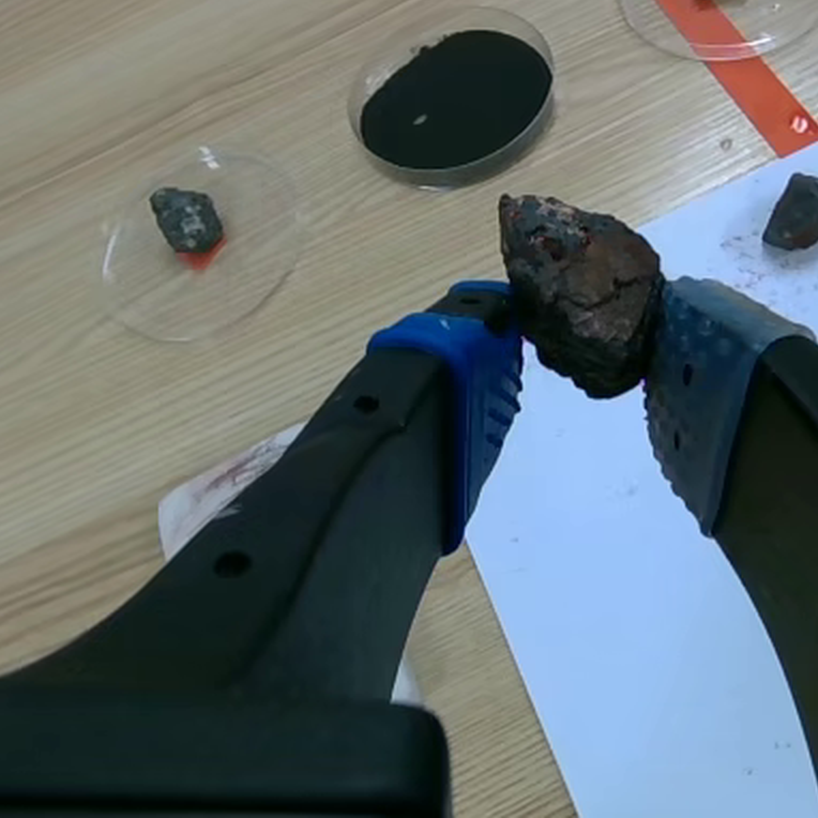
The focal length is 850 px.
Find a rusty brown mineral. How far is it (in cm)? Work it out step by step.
Position in the image: (583, 273)
Edges: (514, 296), (660, 296)
Span in pixels = 660 - 514 = 146 px
Real span ≈ 2.5 cm
Depth = focal length * real span / span in pixels = 850 * 2.5 / 146 = 14.6 cm
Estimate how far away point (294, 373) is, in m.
0.312
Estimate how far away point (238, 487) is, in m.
0.280
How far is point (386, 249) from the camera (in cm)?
32.9
